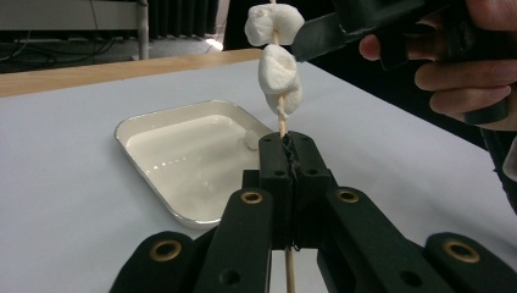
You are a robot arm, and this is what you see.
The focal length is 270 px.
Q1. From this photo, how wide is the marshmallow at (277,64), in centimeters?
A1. 1.3 centimeters.

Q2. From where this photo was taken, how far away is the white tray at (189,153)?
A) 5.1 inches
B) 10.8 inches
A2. B)

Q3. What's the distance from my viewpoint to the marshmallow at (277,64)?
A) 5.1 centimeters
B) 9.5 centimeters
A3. B)

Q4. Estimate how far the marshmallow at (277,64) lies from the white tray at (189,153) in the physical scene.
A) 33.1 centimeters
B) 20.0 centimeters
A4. B)

